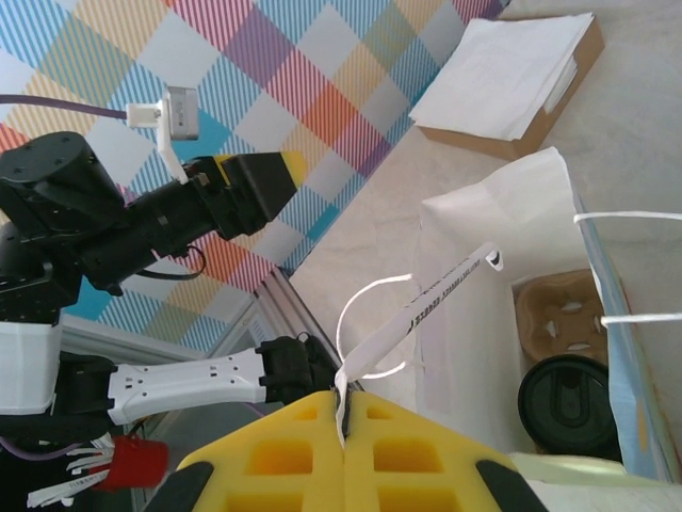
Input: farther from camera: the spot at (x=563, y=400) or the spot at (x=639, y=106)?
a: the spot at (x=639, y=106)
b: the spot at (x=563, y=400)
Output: a: the spot at (x=639, y=106)
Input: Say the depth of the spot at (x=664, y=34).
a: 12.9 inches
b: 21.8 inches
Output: b: 21.8 inches
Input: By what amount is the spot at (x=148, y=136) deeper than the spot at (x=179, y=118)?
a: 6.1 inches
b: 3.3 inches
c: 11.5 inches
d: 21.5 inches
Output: c: 11.5 inches
